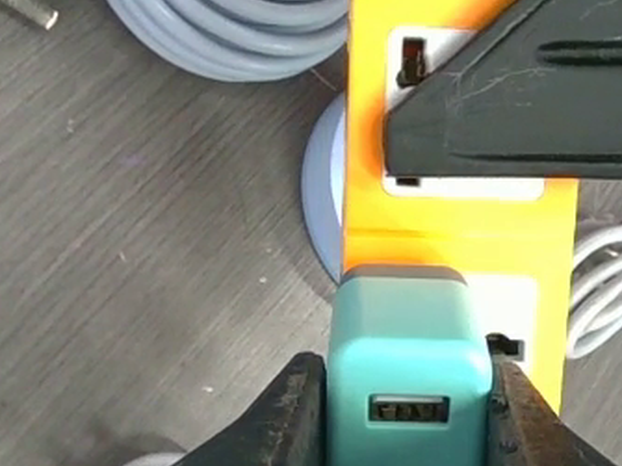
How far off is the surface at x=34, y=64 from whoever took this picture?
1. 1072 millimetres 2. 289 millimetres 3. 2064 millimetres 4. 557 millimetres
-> 2. 289 millimetres
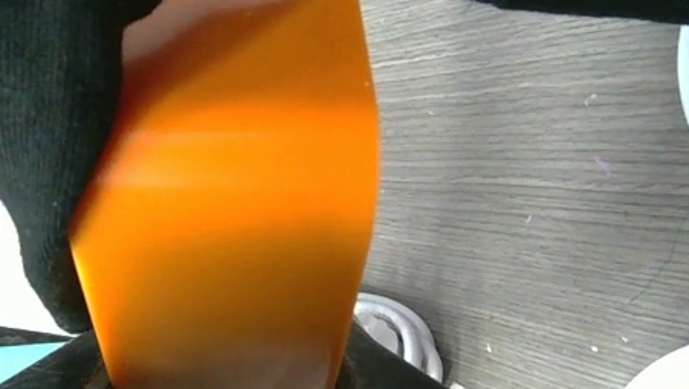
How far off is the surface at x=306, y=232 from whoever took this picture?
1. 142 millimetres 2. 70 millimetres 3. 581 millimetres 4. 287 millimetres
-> 2. 70 millimetres
